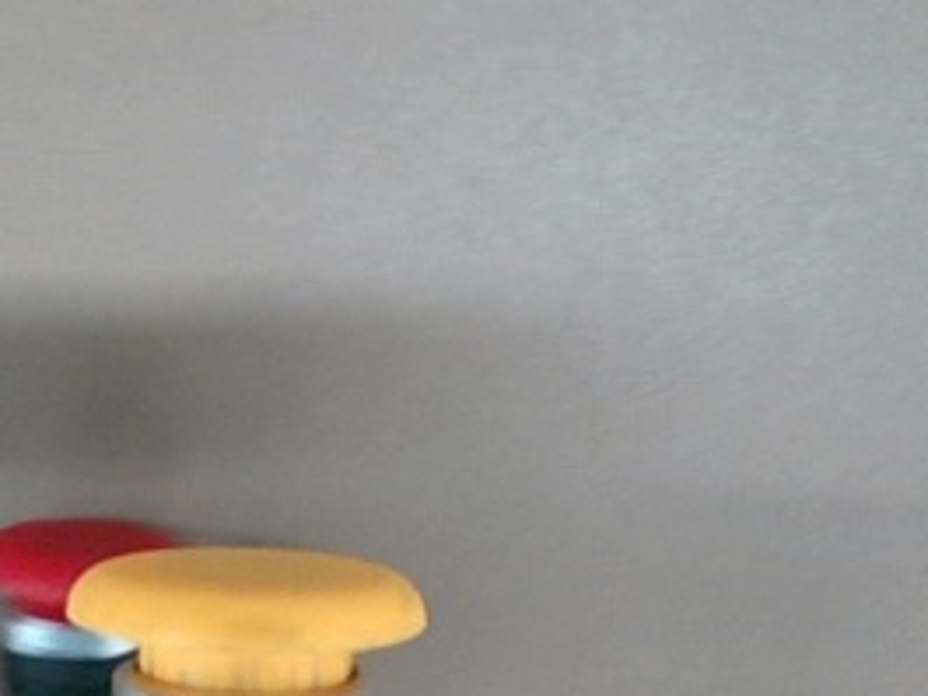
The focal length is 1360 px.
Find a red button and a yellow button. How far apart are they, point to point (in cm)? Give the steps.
Red button: pixel (33, 561), depth ≈ 24.1 cm
Yellow button: pixel (264, 624), depth ≈ 13.8 cm
Difference in the image plane ≈ 4.5 cm
Depth difference = 24.1 - 13.8 = 10.3 cm
Distance = sqrt(difference in the image plane^2 + depth difference^2) = sqrt(4.5^2 + 10.3^2) = 11.2 cm
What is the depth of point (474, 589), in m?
0.26
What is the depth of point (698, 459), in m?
0.26
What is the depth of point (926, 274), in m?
0.25
